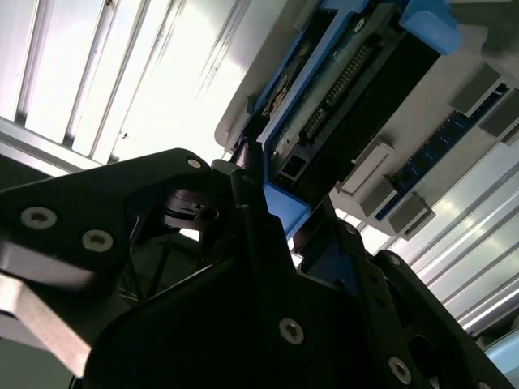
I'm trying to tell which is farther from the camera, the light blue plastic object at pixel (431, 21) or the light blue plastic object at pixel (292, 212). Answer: the light blue plastic object at pixel (292, 212)
